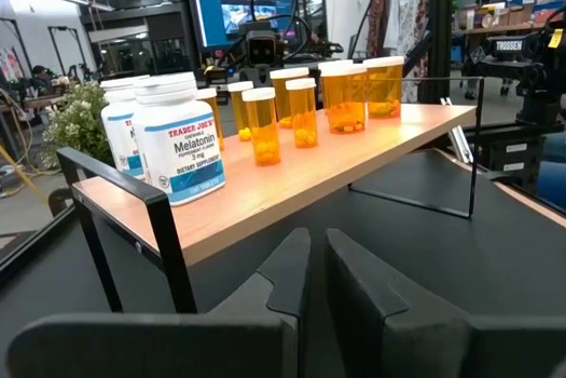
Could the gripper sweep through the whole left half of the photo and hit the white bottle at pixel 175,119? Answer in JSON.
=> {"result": "yes"}
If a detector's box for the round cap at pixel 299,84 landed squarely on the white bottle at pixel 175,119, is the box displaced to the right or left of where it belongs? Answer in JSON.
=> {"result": "left"}
